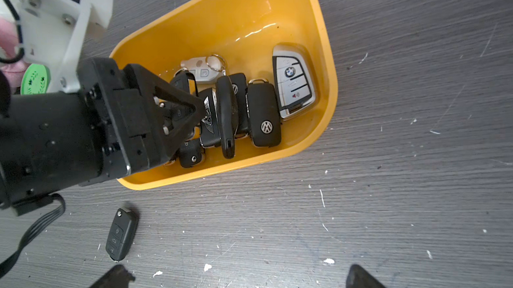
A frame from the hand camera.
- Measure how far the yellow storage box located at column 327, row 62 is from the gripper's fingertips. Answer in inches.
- 5.8in
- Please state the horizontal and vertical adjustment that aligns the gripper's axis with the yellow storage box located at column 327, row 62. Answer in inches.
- right 2.5in, up 2.6in
